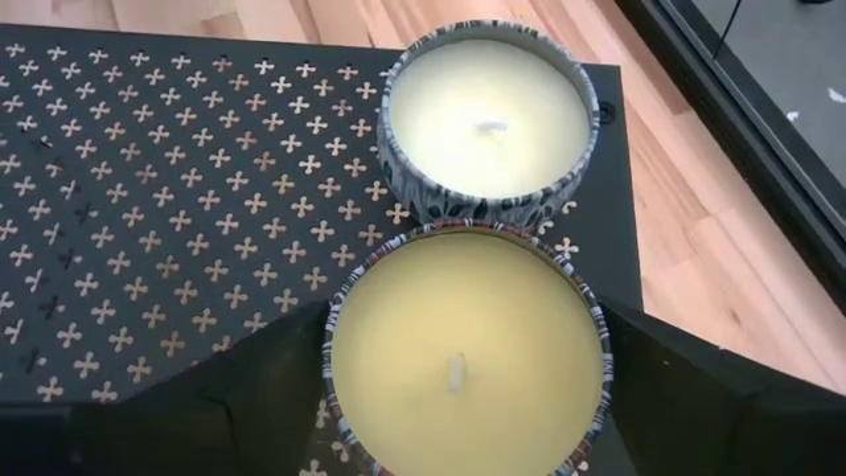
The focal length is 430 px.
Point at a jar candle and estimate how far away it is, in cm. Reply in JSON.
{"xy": [489, 113], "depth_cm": 11.8}
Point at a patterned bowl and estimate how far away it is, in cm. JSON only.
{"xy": [432, 202], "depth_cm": 11.2}
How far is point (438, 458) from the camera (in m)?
0.09
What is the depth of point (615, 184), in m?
0.15
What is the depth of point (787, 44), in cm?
140.5
